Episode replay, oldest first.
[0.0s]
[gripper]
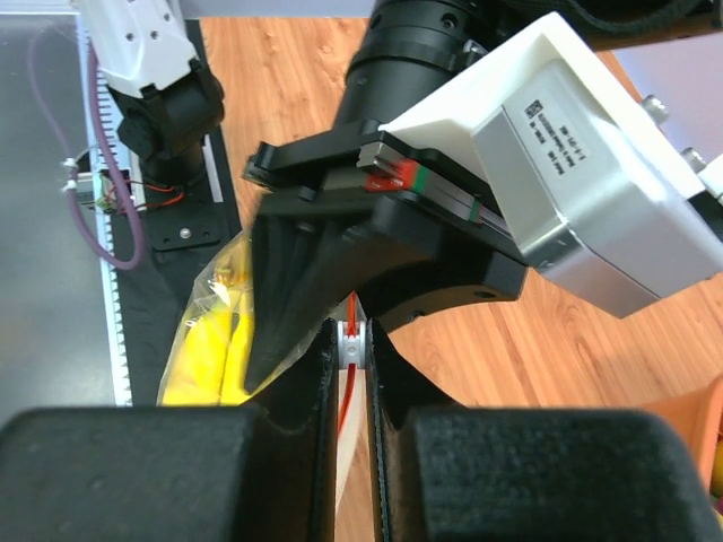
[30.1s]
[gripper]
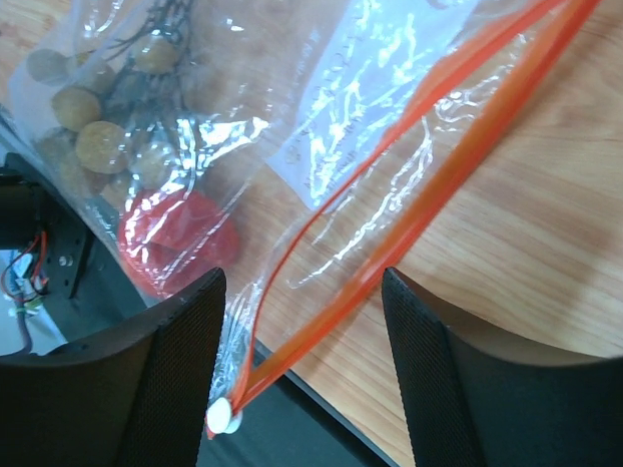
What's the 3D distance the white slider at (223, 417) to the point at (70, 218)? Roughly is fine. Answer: 25cm
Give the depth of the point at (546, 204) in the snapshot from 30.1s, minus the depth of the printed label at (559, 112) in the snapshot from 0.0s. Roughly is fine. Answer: 6cm
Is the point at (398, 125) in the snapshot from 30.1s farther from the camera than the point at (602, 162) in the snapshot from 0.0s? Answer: Yes
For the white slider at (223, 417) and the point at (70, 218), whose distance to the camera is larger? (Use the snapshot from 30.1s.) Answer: The point at (70, 218)
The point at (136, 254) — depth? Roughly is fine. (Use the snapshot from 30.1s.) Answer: 19cm
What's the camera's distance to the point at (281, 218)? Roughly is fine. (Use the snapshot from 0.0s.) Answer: 17cm
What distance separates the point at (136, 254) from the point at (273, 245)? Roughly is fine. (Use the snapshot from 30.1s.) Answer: 7cm
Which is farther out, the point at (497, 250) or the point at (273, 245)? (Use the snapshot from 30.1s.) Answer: The point at (273, 245)
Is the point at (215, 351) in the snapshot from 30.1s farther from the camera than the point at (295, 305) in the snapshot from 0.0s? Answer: No
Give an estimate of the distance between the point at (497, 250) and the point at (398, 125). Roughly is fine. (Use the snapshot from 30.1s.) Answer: 7cm
